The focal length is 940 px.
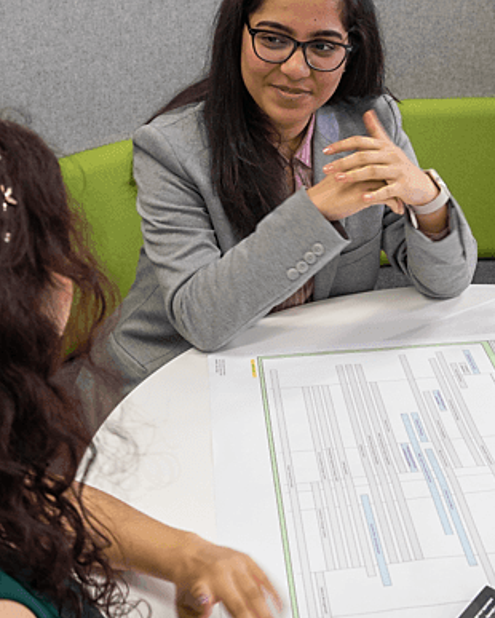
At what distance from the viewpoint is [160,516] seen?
110cm

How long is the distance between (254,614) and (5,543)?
293 millimetres

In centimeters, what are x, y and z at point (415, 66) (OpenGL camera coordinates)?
(44, 63, -247)

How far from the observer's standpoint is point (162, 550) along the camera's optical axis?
3.36ft

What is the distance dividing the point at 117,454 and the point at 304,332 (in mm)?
429

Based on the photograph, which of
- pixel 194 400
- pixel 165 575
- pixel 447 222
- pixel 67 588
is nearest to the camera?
pixel 67 588

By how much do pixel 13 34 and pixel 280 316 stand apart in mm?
929

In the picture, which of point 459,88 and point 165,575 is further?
point 459,88

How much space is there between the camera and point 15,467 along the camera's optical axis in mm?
737

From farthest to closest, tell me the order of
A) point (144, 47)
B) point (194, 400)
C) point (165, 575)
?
point (144, 47) > point (194, 400) > point (165, 575)

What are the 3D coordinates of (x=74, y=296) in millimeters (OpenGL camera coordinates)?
(-162, 11, -885)

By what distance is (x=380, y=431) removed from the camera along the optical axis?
1217 millimetres

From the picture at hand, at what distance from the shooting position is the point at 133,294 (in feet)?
5.73

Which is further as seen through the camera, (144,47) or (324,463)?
(144,47)

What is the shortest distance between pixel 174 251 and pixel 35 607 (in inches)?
36.1

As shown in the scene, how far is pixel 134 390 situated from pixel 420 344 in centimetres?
44

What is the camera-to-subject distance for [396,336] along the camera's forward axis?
1470mm

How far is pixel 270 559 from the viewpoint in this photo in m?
1.01

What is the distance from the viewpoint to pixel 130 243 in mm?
2146

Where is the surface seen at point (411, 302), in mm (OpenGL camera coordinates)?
(279, 11, -1592)

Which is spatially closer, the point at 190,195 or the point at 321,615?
the point at 321,615

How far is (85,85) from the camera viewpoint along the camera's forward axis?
2.18 m

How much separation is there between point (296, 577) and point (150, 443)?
0.33m
